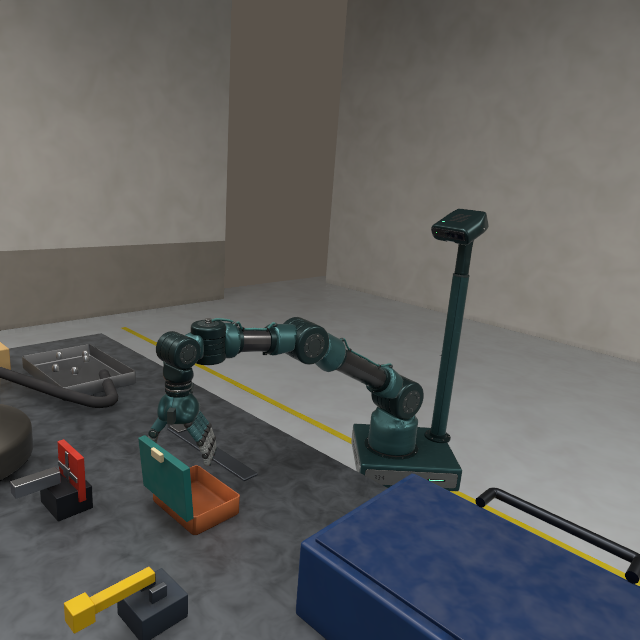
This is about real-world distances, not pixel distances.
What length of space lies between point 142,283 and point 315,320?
1.998m

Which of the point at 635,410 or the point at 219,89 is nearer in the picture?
the point at 635,410

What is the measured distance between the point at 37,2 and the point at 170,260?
2687mm

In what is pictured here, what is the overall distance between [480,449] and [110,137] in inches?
179.18

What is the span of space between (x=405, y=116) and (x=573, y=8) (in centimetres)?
219.4

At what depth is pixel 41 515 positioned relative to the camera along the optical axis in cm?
121.2

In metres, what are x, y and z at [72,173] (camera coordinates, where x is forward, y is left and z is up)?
(5.198, 2.404, 1.423)

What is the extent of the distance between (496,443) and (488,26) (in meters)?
4.953

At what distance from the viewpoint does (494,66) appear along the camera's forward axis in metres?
6.142

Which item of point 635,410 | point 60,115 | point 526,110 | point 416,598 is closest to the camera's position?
point 416,598

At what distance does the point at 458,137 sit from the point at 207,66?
3072 millimetres

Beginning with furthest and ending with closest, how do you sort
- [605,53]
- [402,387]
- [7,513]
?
1. [605,53]
2. [402,387]
3. [7,513]

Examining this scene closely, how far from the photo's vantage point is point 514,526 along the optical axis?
1027mm

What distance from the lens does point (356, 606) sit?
2.869 feet

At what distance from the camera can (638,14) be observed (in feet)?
16.835

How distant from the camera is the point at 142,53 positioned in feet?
17.776

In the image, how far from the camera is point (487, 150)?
6340mm

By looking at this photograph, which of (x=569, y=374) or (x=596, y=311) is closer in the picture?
(x=569, y=374)

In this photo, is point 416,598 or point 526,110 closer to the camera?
point 416,598

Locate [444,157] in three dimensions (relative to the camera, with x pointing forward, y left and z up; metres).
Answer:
(6.733, -1.567, 2.045)

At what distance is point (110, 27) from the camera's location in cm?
513.8

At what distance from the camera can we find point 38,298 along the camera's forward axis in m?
5.235

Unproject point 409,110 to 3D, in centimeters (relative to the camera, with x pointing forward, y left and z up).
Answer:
(697.8, -116.7, 273.2)
